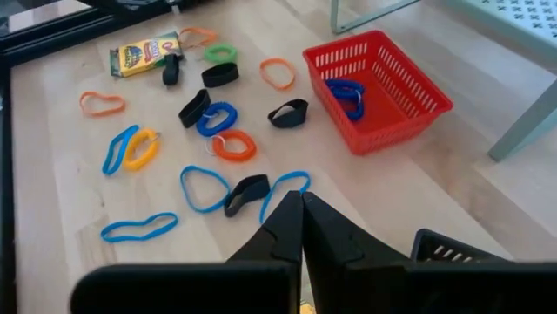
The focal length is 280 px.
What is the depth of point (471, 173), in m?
0.31
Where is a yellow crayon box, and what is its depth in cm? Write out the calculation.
Location: (137, 57)
Endpoints: (110, 65), (179, 44)
Size in pixels = √((179 - 110)² + (65 - 44)²) = 72 px
True size ≈ 11.4 cm
Distance = focal length · true size / size in pixels = 280 · 11.4 / 72 = 44.3 cm
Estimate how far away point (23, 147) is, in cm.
37.8
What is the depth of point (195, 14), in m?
0.53
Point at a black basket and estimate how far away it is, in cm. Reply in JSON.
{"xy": [438, 248], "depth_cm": 22.8}
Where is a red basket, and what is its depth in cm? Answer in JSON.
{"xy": [362, 58], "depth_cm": 39.1}
